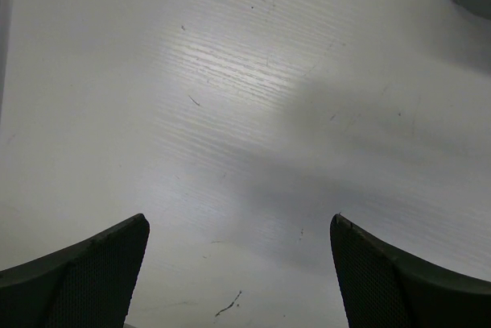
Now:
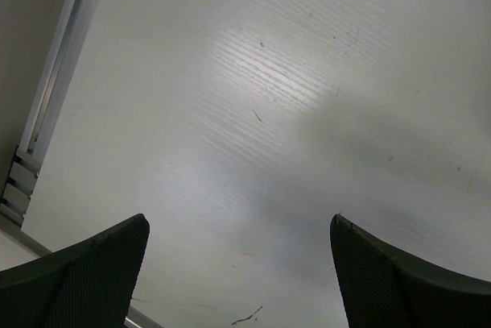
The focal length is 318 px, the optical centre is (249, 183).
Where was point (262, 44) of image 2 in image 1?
[184, 29]
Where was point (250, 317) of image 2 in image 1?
[232, 304]
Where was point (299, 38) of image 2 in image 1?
[219, 15]
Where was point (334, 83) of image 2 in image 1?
[262, 53]
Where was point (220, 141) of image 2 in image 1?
[165, 134]
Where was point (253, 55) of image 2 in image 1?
[178, 41]
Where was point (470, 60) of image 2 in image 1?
[387, 6]
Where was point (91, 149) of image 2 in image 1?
[39, 168]
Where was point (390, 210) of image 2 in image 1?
[344, 169]
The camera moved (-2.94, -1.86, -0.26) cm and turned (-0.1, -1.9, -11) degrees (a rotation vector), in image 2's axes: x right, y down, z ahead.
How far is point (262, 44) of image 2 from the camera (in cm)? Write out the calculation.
In image 1: (184, 29)
Lens distortion: small
Without the rotation = (184, 29) rotated by (0.1, 1.9, 11) degrees = (225, 20)
Parallax in x = 225 - 262 = -37 px
Pixels from centre = 225 - 249 = -24 px
Depth = (focal length * move right - pixels from centre * move ahead) / parallax = (318 * (-2.94) - (-24) * (-0.26)) / (-37) = (-934.92 - 6.24) / (-37) = -941.16 / (-37) = 25.4 cm
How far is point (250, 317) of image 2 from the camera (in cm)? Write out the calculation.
In image 1: (232, 304)
Lens distortion: small
Without the rotation = (232, 304) rotated by (0.1, 1.9, 11) degrees = (220, 299)
Parallax in x = 220 - 250 = -30 px
Pixels from centre = 220 - 249 = -29 px
Depth = (focal length * move right - pixels from centre * move ahead) / parallax = (318 * (-2.94) - (-29) * (-0.26)) / (-30) = (-934.92 - 7.54) / (-30) = -942.46 / (-30) = 31.4 cm
